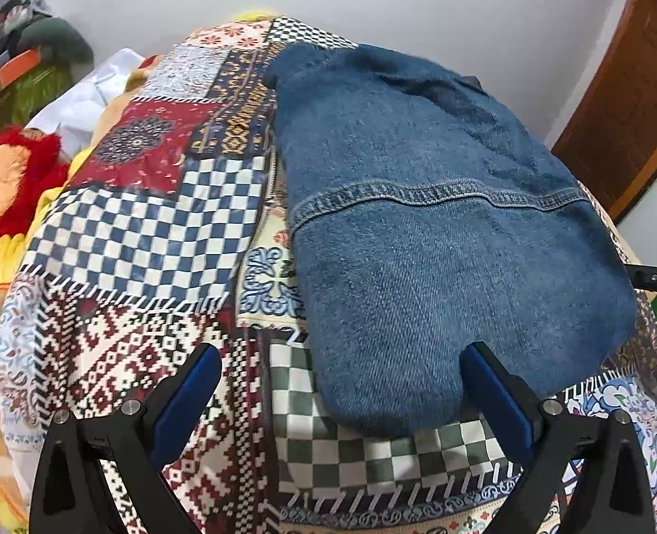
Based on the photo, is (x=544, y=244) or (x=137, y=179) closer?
(x=544, y=244)

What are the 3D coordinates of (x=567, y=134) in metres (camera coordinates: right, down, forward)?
(1.750, -0.981, 1.416)

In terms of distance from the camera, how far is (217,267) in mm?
228

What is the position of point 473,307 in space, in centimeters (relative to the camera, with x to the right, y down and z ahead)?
(6.6, 1.9, 11.9)

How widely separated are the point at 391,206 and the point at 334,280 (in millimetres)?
47

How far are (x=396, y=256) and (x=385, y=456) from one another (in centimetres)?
11.1

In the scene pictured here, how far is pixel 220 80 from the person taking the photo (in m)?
0.373

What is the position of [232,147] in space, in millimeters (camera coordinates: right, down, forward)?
(-100, -123, 270)

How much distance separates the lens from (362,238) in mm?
137

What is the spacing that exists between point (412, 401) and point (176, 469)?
0.172 m

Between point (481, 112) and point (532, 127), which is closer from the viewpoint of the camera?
point (481, 112)

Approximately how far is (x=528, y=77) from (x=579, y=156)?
26.28 inches

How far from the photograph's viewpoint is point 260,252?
0.692 feet

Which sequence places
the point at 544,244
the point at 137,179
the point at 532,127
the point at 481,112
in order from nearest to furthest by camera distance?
the point at 544,244 < the point at 481,112 < the point at 137,179 < the point at 532,127

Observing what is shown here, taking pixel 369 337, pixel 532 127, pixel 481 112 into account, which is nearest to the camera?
pixel 369 337

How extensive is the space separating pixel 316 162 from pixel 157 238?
16.8cm

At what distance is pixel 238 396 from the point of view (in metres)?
0.166

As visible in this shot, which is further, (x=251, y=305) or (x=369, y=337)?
(x=251, y=305)

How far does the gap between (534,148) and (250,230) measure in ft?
0.810

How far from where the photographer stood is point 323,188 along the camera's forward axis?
0.498 ft

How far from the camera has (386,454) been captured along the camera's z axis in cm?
13.5

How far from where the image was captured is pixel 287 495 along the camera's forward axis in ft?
0.424

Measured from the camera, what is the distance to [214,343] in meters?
0.191
